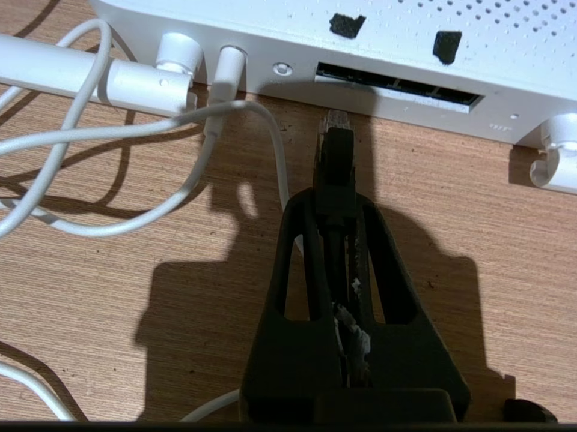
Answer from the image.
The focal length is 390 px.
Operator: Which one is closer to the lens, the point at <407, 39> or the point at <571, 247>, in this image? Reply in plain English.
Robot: The point at <407, 39> is the nearer one.
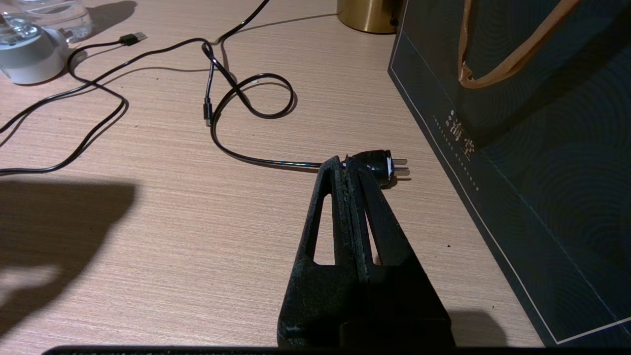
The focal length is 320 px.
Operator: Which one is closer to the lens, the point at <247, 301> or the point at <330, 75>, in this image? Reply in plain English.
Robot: The point at <247, 301> is the nearer one.
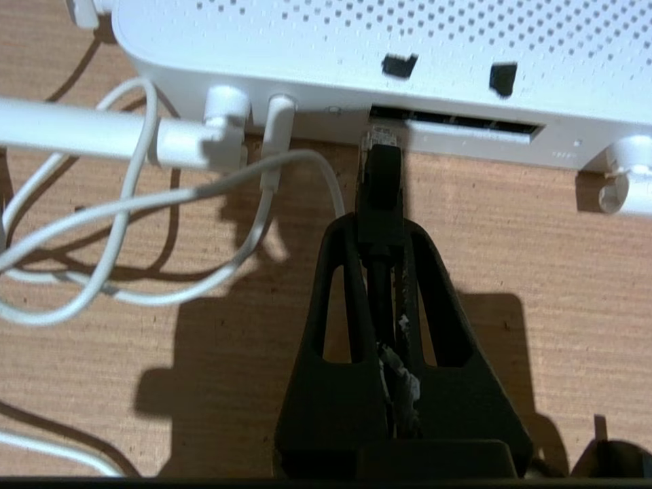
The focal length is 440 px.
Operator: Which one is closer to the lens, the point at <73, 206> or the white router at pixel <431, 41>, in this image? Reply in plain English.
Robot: The white router at pixel <431, 41> is the nearer one.
